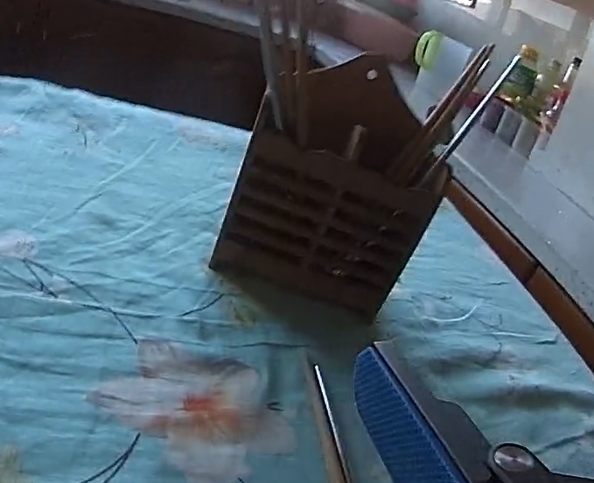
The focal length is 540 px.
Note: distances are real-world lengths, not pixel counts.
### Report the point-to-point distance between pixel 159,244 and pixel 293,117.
Approximately 140 mm

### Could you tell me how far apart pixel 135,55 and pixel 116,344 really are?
Approximately 1098 mm

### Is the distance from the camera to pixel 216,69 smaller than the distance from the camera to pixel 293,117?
No

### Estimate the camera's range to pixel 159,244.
Approximately 400 mm

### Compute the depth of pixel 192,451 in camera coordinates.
Approximately 255 mm

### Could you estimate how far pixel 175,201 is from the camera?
Approximately 461 mm

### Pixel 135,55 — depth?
Approximately 1221 mm

